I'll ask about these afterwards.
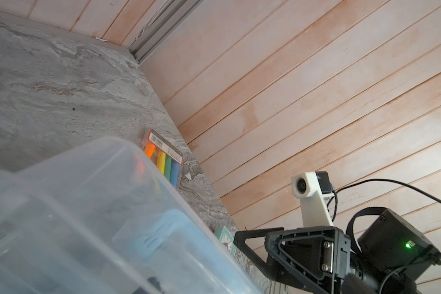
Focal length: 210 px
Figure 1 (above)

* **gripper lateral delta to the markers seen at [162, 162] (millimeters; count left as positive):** +176
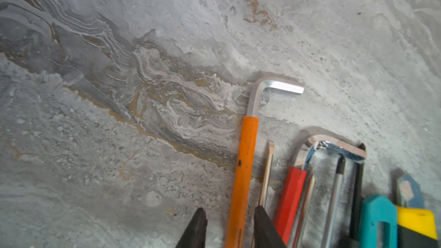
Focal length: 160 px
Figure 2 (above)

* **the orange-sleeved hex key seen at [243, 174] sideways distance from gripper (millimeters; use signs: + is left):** -11
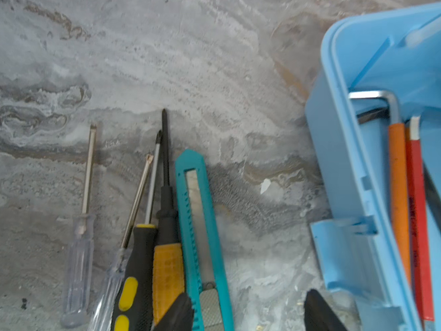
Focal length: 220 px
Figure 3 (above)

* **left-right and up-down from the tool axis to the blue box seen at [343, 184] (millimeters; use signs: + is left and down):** -65, -17
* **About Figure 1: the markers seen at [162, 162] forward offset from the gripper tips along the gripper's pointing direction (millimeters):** 325
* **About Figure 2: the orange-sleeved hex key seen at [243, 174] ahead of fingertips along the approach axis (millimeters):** 24
